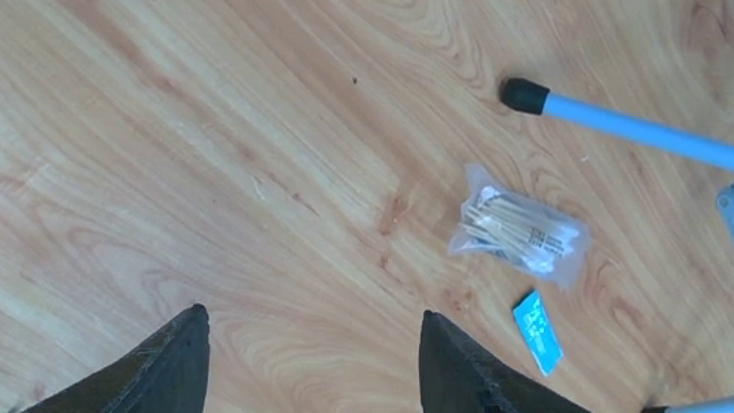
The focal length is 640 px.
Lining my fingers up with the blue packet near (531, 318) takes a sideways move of 15.7 cm right.
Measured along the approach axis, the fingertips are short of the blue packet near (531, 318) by 17.5 cm.
